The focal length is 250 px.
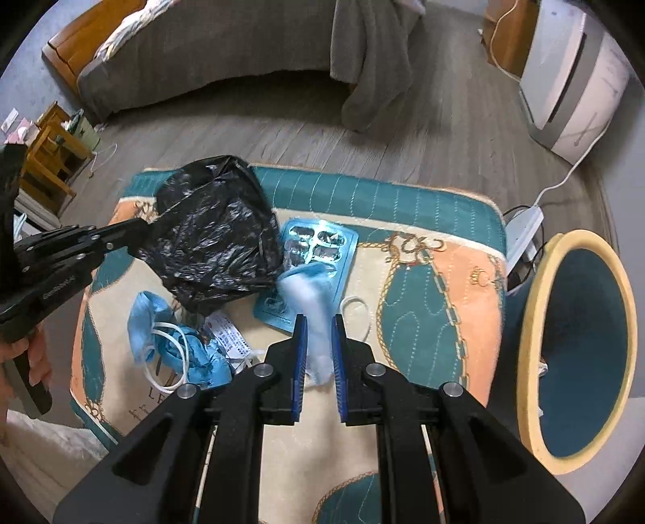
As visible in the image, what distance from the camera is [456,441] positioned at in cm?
4.6

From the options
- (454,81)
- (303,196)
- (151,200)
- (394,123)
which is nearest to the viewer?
(303,196)

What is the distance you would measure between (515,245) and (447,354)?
1.123 ft

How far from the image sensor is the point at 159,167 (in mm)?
663

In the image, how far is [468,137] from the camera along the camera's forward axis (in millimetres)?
533

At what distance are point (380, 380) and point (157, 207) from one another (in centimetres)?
23.5

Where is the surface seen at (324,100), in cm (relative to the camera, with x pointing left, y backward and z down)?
(-1.7, -64.5, -50.6)

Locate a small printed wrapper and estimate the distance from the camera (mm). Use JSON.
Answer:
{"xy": [226, 335], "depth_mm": 196}

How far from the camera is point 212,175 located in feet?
0.623

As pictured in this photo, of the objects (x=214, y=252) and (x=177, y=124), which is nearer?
(x=214, y=252)

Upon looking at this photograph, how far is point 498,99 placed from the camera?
592 millimetres

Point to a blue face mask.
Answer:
(311, 298)

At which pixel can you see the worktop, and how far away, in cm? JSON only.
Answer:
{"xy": [403, 290], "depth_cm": 19.0}

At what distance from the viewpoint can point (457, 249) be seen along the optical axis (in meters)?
0.191

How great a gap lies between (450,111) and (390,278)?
0.706 m

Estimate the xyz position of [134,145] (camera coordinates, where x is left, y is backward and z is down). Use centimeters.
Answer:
(81.3, -77.0, -52.3)

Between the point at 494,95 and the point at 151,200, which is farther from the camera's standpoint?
the point at 494,95

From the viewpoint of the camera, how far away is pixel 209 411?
6.2 cm

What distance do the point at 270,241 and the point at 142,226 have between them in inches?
4.27

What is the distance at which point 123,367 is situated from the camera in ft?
0.677
